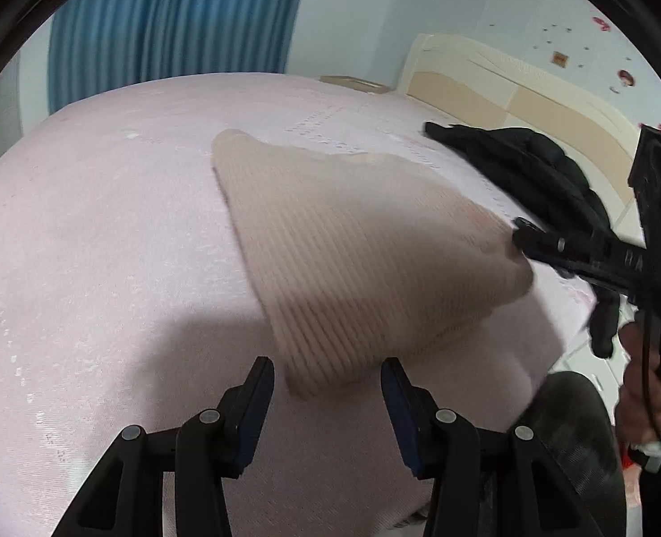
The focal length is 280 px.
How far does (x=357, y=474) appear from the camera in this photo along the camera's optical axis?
0.113 m

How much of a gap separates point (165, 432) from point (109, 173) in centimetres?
36.5

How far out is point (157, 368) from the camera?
0.127m

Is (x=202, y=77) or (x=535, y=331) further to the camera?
(x=202, y=77)

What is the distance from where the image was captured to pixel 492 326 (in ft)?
0.699

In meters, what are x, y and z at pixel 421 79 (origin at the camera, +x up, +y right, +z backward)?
(1.267, 0.596, -1.454)

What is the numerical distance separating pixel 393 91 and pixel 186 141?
178.5 cm

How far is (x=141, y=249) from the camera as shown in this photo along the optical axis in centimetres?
18.4

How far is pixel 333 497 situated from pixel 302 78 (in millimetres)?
1571

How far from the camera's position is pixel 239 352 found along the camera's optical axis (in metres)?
0.149

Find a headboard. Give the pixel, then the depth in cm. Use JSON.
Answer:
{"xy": [510, 100], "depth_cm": 99.9}

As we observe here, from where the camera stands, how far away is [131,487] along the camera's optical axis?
3.7 cm

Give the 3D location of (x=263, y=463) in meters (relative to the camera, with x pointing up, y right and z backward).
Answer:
(-0.095, -0.033, -0.108)

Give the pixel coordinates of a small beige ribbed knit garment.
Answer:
(355, 255)

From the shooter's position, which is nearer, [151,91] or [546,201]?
[546,201]

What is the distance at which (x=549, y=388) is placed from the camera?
0.569 feet

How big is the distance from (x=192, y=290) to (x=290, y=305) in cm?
8.0

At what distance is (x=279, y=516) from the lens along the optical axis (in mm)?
89

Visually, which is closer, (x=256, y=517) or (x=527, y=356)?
(x=256, y=517)
